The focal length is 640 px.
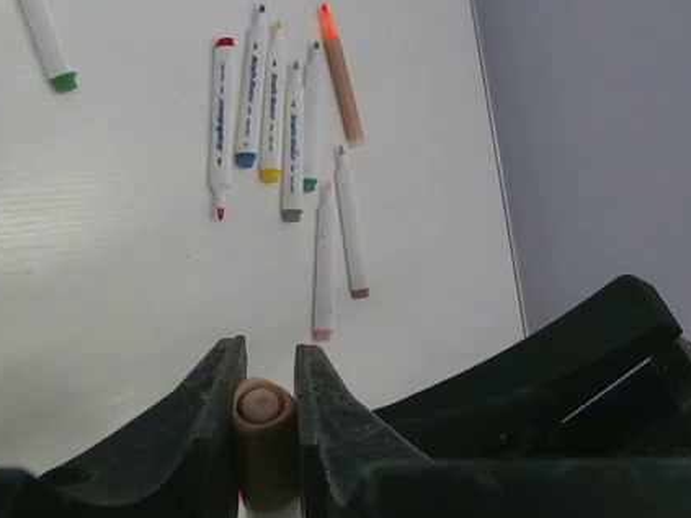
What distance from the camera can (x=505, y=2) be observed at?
2.403 feet

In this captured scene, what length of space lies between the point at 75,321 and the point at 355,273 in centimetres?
22.2

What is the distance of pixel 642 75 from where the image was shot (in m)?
0.67

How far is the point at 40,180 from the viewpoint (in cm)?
28.6

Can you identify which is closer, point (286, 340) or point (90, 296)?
point (90, 296)

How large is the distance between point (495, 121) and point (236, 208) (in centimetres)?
46.8

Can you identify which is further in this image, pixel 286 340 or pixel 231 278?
pixel 286 340

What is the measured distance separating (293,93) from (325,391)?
0.35m

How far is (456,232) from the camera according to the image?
2.000 feet

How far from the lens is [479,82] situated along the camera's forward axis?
0.69 m

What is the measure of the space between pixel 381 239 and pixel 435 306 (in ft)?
0.31

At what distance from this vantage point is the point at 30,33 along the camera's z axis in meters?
0.29

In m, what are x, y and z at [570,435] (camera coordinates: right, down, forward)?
(0.063, 0.050, 0.182)

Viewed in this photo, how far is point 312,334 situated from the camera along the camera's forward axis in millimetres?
430

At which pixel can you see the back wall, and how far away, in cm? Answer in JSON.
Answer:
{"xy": [650, 79], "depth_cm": 66.9}

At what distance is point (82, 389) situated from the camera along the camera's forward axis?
29.2 centimetres

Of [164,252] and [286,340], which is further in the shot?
[286,340]

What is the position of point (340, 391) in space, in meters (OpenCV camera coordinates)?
(-0.001, 0.023, 0.108)
